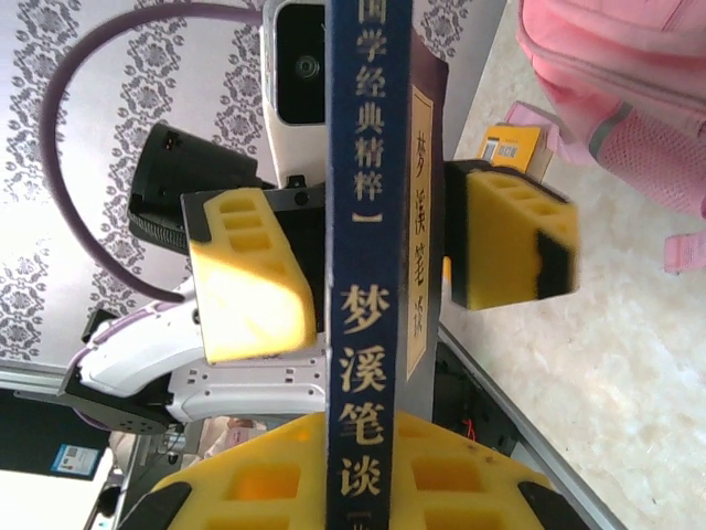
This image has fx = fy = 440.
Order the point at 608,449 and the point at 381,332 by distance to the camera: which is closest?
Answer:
It looks like the point at 381,332 is nearer.
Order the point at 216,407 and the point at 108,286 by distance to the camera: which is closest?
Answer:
It looks like the point at 216,407 is nearer.
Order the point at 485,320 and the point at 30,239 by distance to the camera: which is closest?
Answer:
It looks like the point at 485,320 is nearer.
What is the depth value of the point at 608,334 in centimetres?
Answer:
Somewhere near 35.2 cm.
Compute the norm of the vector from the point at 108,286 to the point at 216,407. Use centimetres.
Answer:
Straight line: 39.2 cm.
